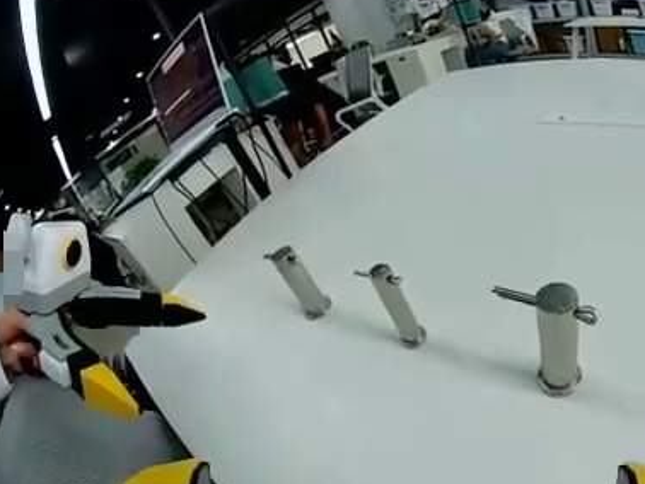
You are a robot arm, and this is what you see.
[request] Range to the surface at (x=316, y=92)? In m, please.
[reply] around 2.202 meters
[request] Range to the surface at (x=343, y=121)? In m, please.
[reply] around 2.187 meters
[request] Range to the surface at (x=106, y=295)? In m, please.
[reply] around 0.295 meters
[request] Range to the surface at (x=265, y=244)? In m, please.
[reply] around 0.502 meters
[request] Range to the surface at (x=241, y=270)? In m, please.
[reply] around 0.472 meters
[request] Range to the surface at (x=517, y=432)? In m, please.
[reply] around 0.142 meters
